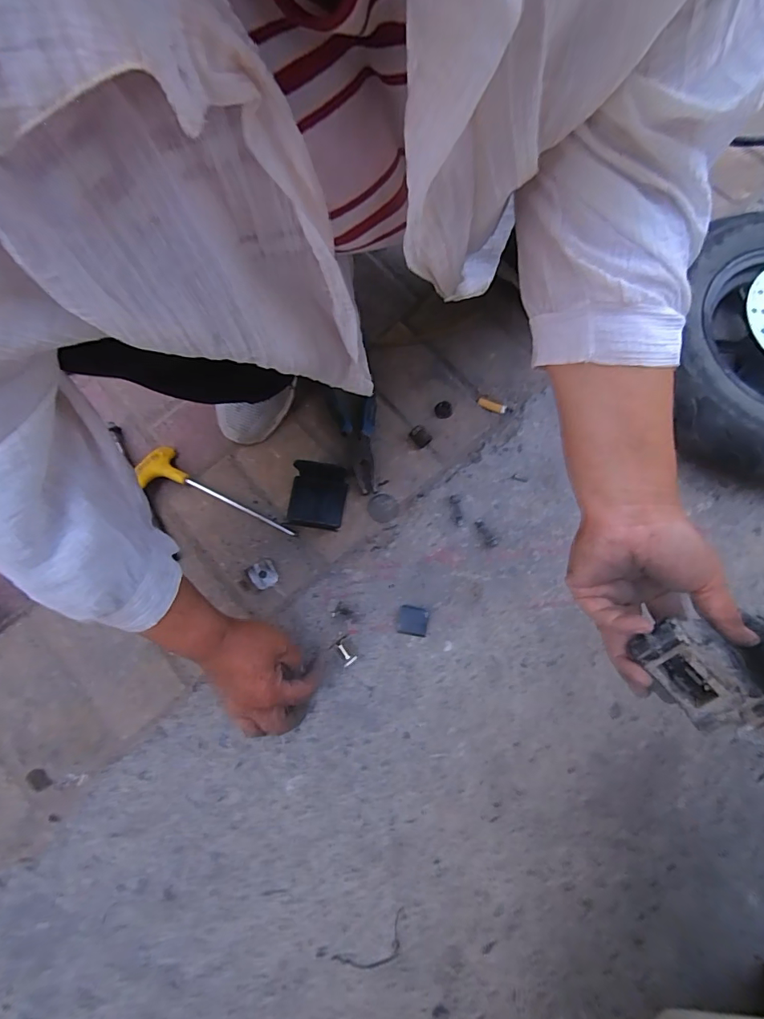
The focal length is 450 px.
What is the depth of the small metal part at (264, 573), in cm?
55.3
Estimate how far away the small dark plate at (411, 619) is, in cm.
53.9
